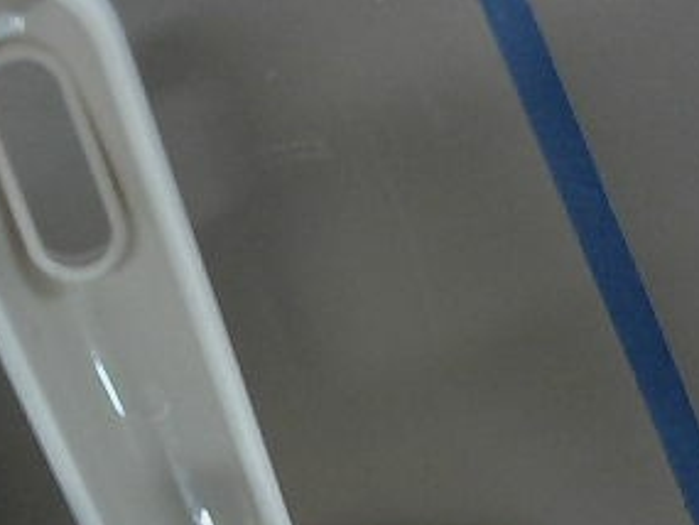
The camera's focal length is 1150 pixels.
Give the depth of the dustpan handle at (121, 347) relative to the camera.
1) 9.5 inches 2) 5.3 inches
=> 1
Estimate how far from the lens point (109, 148) is.
1) 5.7 inches 2) 3.5 inches 3) 9.3 inches
=> 3
What's the depth of point (616, 40) in this frame?
1) 14.3 inches 2) 9.9 inches 3) 4.7 inches 4) 6.8 inches
=> 2
